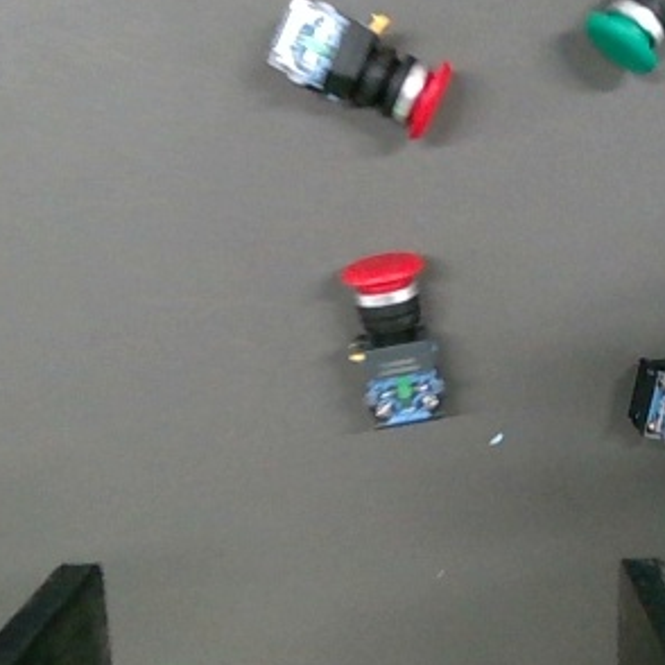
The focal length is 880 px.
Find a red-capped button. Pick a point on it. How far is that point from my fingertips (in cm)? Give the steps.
Where the fingertips would meet: at (365, 619), depth: about 16.4 cm
Red-capped button: at (372, 277), depth: about 40.2 cm
Forward = object depth - fingertip depth = 40.2 - 16.4 = 23.8 cm
Right of the fingertips: about -1.2 cm
Down from the fingertips: about -6.7 cm
Distance = sqrt(forward^2 + right^2 + down^2) = sqrt(23.8^2 + (-1.2)^2 + (-6.7)^2) = 24.8 cm
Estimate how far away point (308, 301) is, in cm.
43.1
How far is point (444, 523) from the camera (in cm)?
45.7
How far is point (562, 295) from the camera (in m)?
0.437
